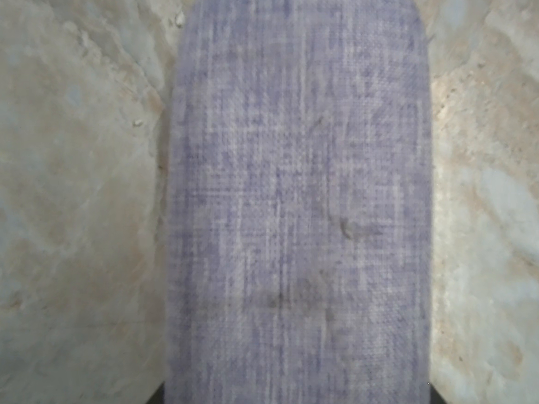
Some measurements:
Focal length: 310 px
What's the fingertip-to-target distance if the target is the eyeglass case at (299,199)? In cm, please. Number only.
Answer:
5.5
